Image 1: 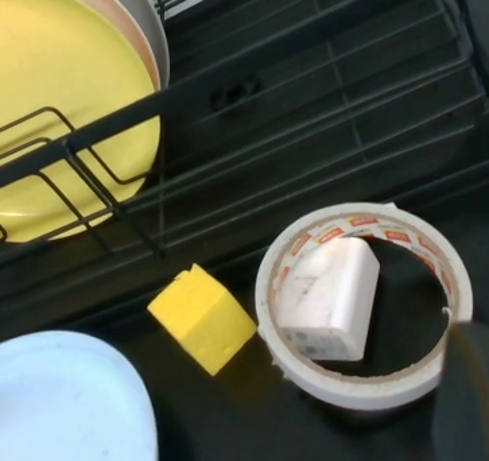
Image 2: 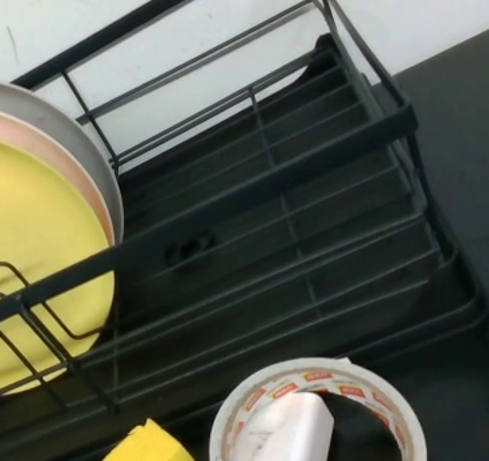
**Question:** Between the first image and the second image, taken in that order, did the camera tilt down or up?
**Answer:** Up.

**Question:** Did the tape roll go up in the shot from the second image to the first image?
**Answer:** Yes.

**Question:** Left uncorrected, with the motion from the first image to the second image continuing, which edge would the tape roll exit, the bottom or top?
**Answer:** Bottom.

